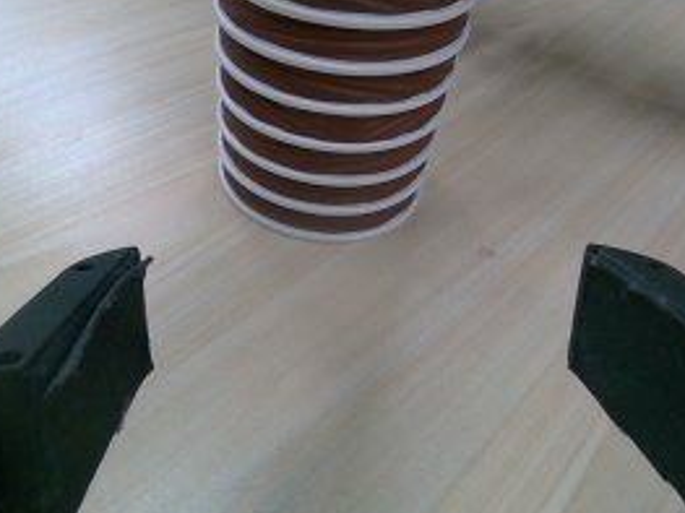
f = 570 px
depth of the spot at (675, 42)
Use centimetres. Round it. 39 cm.
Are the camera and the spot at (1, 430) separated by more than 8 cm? No.
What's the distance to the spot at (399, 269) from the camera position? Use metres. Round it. 0.22 m.
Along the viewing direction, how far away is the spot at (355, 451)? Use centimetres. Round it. 17 cm.
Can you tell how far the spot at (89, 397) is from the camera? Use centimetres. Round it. 7 cm.
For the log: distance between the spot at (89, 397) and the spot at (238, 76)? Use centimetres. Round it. 13 cm.
